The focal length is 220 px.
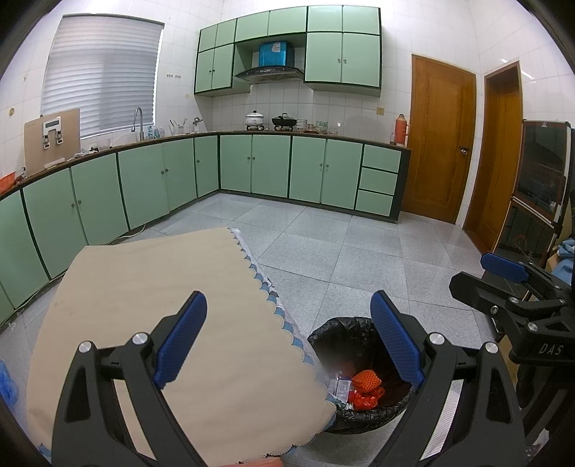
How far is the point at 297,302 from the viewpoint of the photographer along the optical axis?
3.539 feet

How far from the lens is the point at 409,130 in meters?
2.09

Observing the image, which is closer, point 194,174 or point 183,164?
point 183,164

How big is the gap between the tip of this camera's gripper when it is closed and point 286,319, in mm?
246

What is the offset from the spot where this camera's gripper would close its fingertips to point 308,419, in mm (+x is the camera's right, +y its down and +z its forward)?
(23, 198, 77)

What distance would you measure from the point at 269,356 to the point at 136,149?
185.4 cm

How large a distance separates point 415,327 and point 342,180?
2.16m

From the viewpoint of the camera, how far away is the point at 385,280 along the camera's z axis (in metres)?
1.27

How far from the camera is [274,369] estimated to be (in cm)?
26.7

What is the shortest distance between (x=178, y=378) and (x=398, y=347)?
11.69 inches

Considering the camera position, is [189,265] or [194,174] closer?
[189,265]

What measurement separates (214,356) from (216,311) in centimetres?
9.6

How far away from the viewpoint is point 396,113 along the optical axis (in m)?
2.05

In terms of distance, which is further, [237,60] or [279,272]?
[237,60]

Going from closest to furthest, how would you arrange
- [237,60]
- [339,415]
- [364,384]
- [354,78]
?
1. [339,415]
2. [364,384]
3. [354,78]
4. [237,60]

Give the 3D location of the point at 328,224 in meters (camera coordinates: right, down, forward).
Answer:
(0.341, -0.103, 1.972)

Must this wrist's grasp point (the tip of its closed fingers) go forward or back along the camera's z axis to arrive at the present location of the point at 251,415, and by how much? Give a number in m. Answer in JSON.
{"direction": "forward", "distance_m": 0.074}

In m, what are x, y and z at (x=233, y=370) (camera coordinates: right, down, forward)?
(-0.080, 0.188, 0.259)

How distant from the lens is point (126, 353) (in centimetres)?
5.7

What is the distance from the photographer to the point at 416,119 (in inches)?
78.75

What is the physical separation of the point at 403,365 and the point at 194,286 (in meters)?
0.42

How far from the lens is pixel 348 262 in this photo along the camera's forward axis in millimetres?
1439

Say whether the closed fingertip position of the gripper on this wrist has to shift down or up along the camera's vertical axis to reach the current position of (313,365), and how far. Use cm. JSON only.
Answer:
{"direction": "down", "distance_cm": 15.1}

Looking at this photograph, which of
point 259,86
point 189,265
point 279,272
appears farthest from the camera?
point 259,86

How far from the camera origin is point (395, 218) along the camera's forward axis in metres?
2.05

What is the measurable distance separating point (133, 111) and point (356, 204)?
256.8 cm

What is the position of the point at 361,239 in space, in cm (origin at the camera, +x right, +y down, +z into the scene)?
(57.6, 3.3, 173.4)
